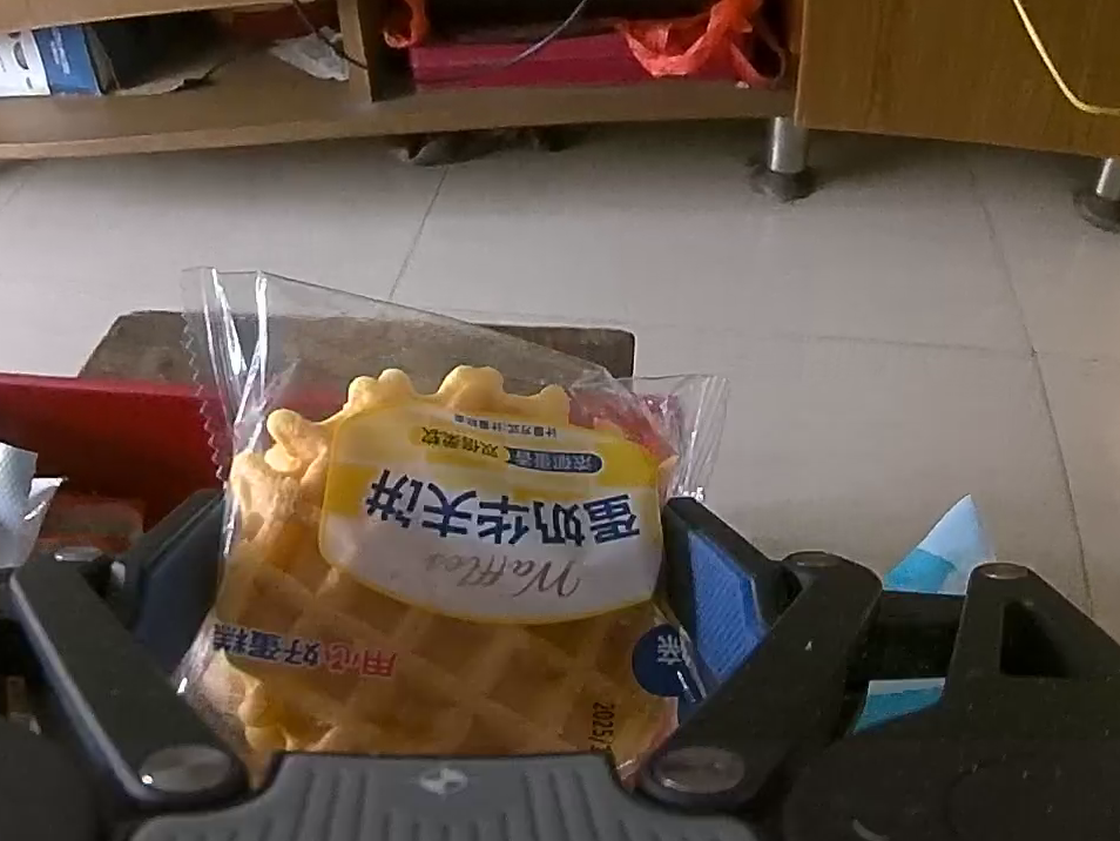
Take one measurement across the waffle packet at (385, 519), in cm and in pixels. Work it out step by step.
Physical span ~ 6.3 cm
Edges: (228, 516), (662, 526)
Span in the image = sqrt((662 - 228)**2 + (526 - 516)**2) = 434 px
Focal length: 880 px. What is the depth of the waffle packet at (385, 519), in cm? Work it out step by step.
Distance from the camera = focal length * physical span / span in the image = 880 * 6.3 / 434 = 12.8 cm
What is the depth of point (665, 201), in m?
0.860
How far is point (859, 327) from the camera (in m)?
0.697
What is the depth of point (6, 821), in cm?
4.6
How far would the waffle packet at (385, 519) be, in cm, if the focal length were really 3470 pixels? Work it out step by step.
Distance from the camera = focal length * physical span / span in the image = 3470 * 6.3 / 434 = 50.4 cm
